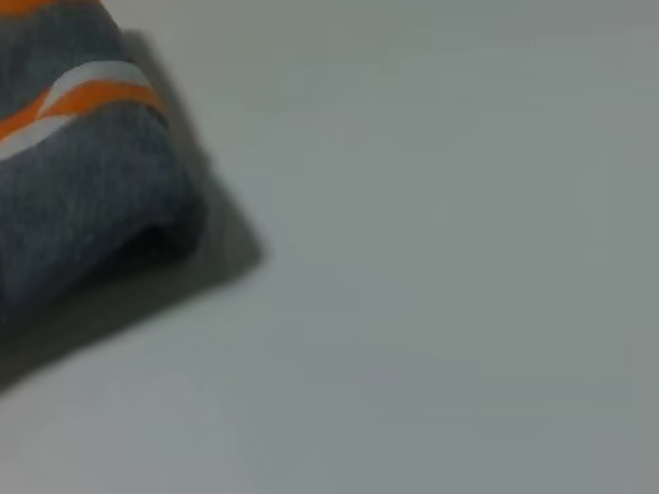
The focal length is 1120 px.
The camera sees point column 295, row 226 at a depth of 491 mm.
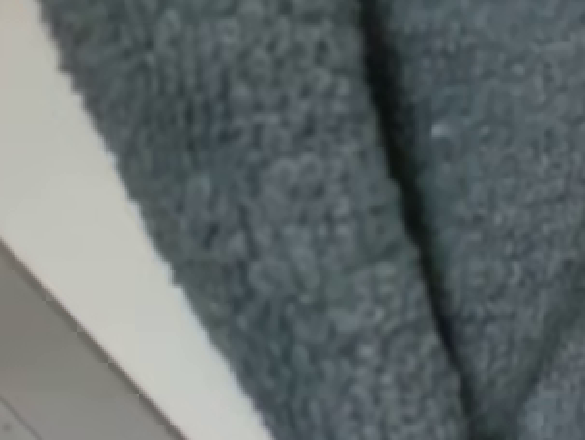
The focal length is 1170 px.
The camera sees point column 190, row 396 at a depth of 211 mm.
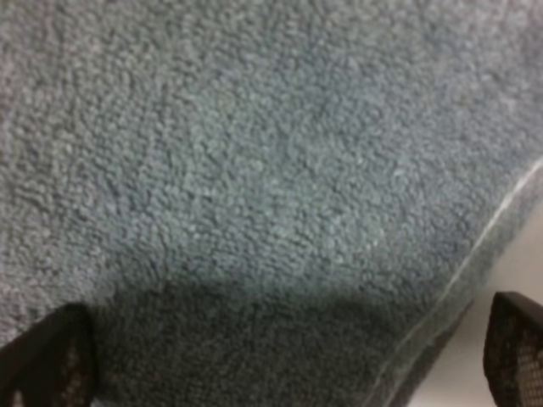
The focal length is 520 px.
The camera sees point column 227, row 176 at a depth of 100 mm.
